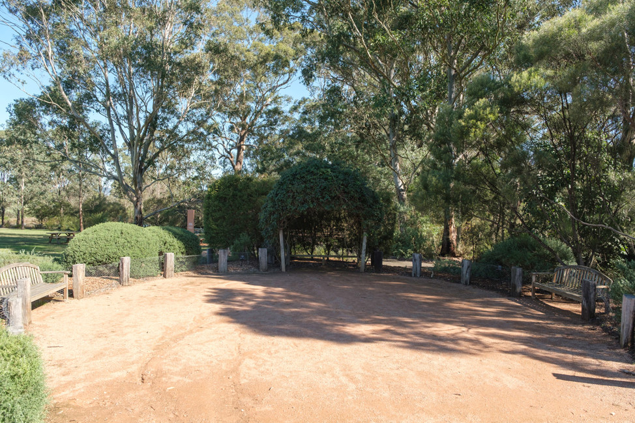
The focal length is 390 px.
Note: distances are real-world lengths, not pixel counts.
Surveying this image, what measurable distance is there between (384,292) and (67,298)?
24.5ft

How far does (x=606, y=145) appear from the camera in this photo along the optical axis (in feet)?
32.9

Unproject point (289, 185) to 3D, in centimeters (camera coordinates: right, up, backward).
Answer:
(-92, 85, -1266)

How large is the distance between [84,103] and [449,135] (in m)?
19.0

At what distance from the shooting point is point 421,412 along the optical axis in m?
3.96

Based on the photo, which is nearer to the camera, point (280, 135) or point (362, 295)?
point (362, 295)

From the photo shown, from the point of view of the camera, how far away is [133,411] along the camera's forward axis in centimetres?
393

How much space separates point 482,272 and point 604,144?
5.10m

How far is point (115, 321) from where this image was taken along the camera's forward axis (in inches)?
280

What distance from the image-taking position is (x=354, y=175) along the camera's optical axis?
1311 centimetres

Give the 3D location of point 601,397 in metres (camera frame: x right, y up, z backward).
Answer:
(3.14, -2.06, -4.32)

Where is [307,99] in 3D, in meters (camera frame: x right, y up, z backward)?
(-0.78, 8.61, -29.94)

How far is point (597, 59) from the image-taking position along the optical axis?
8016 mm

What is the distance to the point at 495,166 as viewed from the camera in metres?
11.3

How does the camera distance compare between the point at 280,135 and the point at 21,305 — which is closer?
the point at 21,305

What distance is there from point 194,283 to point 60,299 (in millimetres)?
3269

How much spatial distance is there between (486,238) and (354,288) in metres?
8.89

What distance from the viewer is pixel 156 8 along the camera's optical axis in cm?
2020

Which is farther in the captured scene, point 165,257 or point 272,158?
point 272,158

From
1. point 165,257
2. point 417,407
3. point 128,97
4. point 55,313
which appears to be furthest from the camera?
point 128,97

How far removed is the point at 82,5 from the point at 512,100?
66.7 feet

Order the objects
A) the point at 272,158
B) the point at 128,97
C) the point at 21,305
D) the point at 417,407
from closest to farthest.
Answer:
the point at 417,407 < the point at 21,305 < the point at 128,97 < the point at 272,158

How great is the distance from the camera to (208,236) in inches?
628
